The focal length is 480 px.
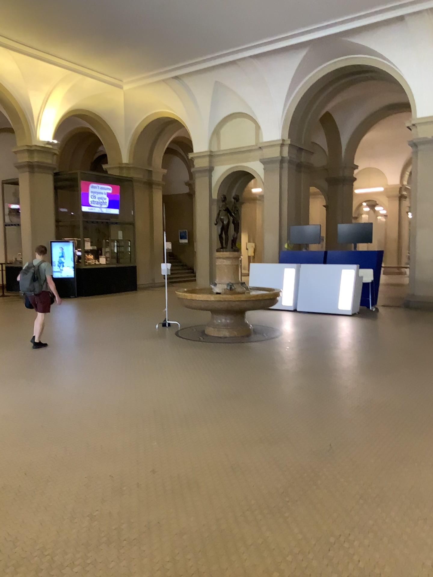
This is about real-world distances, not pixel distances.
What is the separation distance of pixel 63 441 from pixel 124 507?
1.16 metres

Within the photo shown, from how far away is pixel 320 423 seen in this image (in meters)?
4.19

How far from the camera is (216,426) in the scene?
4172 millimetres

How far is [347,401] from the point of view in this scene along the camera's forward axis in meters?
4.70

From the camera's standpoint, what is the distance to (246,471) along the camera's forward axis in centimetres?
336

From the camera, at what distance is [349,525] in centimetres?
270

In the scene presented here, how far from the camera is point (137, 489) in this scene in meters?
3.12

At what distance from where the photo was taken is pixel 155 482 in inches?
126

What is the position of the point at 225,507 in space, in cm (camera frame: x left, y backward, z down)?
(-6, -290, 136)

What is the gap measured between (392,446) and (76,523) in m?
2.38

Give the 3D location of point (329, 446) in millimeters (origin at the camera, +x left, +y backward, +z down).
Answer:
(-889, -3742, 1283)

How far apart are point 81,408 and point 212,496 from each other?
2011mm

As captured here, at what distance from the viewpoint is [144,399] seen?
4.84 m

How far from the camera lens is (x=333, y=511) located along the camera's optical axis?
2.84m

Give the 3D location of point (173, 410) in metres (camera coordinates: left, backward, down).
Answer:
(0.40, -4.54, 1.22)
